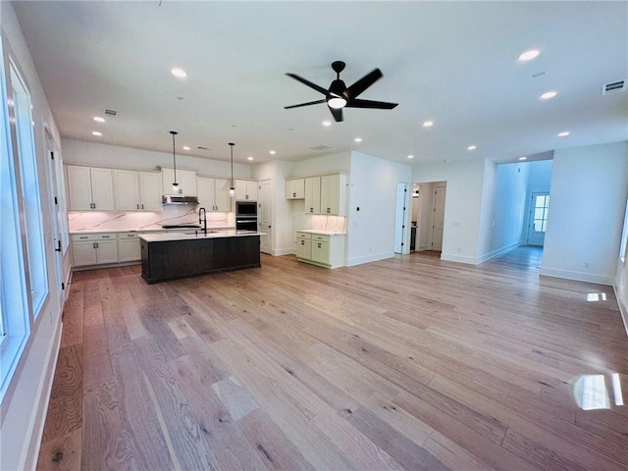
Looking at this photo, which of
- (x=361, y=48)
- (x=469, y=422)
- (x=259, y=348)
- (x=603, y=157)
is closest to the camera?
(x=469, y=422)

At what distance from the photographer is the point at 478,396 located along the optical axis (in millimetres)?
2084

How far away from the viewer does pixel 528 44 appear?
2189 mm

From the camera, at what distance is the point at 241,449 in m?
1.59

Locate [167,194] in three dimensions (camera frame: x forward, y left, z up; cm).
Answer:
(666, 378, 105)

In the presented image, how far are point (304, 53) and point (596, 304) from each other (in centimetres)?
569

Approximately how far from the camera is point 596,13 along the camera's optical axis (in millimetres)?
1845

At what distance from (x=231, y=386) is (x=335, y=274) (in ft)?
12.7

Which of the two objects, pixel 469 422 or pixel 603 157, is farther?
pixel 603 157

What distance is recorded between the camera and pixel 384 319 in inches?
138

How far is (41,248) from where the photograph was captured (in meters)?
2.36

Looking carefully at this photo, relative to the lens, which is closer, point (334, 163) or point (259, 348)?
point (259, 348)

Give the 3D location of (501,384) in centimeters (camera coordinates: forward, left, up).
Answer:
(224, -163, -129)

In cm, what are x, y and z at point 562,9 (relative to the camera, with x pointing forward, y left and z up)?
(182, -175, 159)

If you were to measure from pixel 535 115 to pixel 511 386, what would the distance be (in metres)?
3.70

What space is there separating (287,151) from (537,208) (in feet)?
34.4

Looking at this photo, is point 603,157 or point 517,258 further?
point 517,258

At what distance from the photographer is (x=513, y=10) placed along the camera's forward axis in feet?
6.01

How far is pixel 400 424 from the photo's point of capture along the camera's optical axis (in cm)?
181

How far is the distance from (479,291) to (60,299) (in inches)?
252

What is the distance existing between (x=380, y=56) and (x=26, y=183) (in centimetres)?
341

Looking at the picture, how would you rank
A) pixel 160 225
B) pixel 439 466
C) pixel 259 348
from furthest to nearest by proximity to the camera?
pixel 160 225 → pixel 259 348 → pixel 439 466

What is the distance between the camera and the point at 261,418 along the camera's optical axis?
1.84m
